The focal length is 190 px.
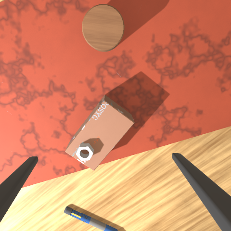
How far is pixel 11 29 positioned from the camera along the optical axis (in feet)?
0.778

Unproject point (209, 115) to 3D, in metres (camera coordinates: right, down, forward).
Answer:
(0.134, 0.000, 0.280)

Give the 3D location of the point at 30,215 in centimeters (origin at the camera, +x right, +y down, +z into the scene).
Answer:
(-14.8, 17.3, 32.3)

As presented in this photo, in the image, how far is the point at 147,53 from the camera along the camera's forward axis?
25.2 centimetres

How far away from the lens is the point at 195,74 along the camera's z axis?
262 mm

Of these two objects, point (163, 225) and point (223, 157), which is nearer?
point (223, 157)

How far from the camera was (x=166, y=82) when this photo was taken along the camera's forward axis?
26.4 cm

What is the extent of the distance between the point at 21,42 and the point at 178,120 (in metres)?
0.239

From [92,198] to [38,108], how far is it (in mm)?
173

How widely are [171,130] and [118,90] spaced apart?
0.099 metres

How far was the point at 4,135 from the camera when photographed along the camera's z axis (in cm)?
27.8

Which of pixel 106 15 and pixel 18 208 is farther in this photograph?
pixel 18 208

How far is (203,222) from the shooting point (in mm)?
337

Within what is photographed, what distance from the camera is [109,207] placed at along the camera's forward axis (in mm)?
323

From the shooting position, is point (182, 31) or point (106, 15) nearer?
point (106, 15)

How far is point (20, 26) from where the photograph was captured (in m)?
0.237

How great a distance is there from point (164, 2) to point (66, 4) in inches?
4.75
